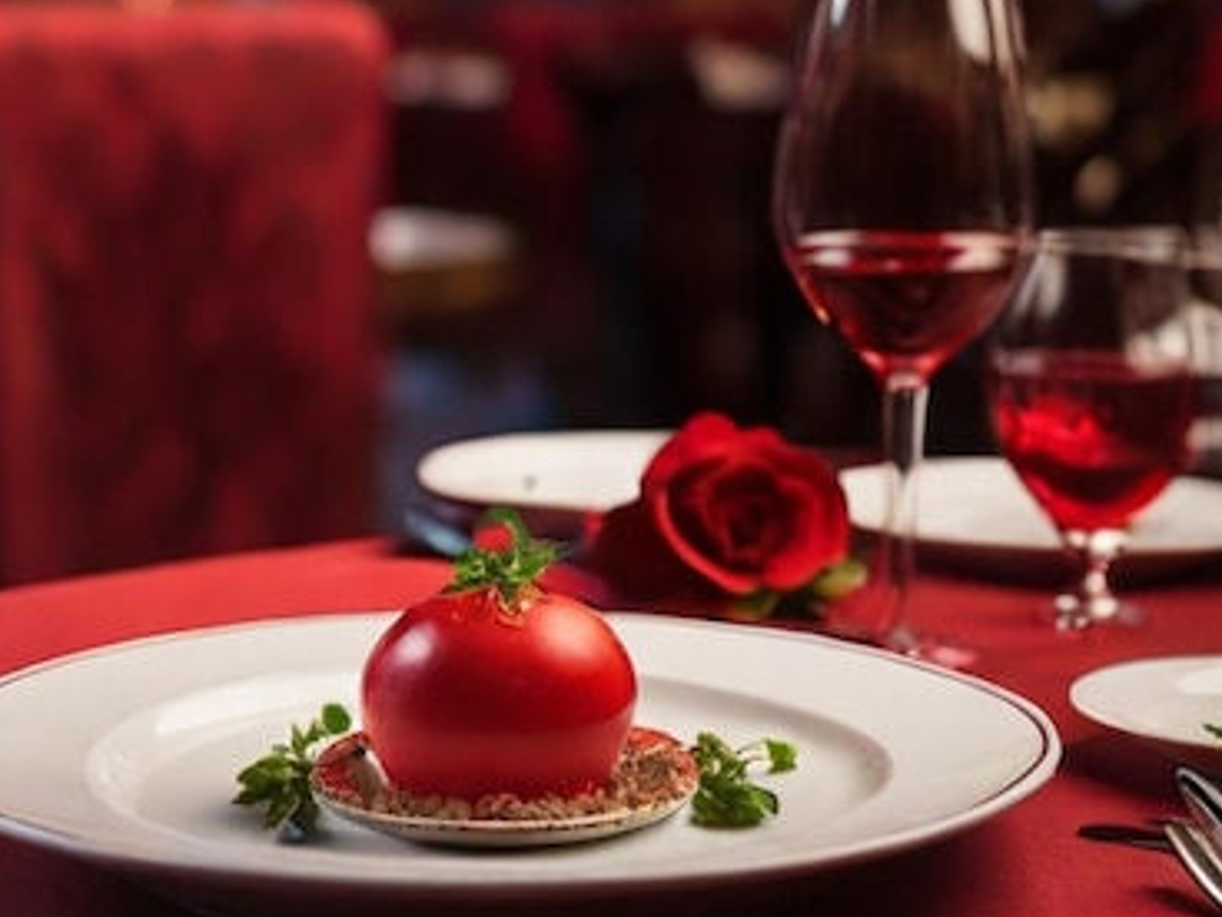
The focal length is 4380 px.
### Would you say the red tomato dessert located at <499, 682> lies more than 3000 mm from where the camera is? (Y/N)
N.

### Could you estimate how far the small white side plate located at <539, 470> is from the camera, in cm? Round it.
163 cm.

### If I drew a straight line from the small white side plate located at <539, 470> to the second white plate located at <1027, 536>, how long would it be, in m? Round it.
0.20 m.

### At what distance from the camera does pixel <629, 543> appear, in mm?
1392 mm.

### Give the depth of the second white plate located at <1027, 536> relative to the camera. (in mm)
1533 mm.

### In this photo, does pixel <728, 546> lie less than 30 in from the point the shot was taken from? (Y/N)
N.

